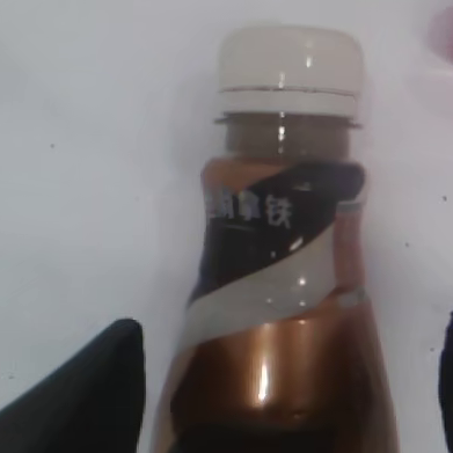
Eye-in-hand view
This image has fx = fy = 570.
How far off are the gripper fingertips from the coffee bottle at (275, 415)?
14 mm
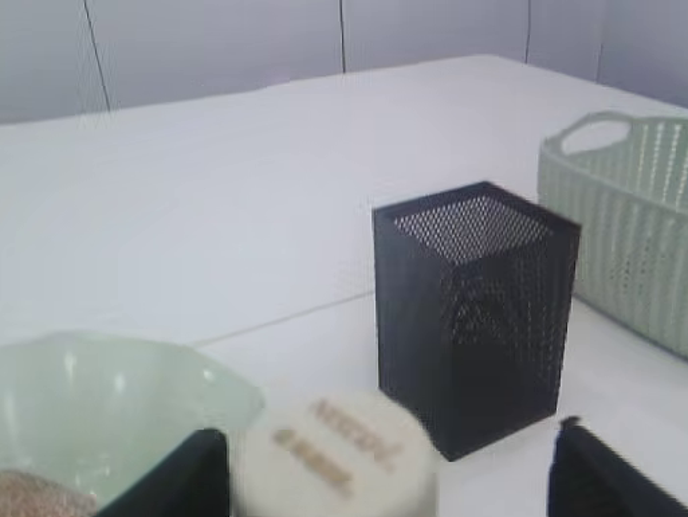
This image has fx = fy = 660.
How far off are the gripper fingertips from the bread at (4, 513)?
168 mm
